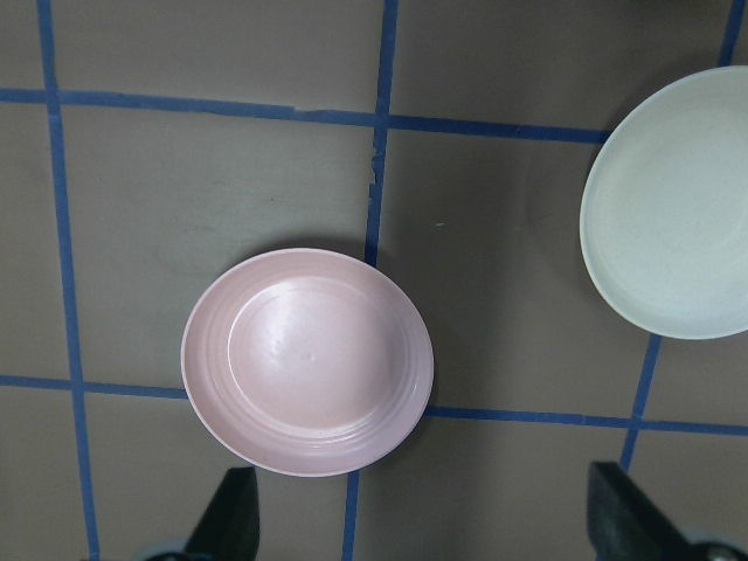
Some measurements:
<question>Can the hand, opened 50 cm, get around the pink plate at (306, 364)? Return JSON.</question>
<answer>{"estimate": true}</answer>
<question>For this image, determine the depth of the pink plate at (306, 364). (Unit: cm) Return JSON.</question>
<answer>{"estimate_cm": 45.8}</answer>
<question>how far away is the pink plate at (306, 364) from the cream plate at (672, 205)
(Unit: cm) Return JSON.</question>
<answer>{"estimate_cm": 31.6}</answer>
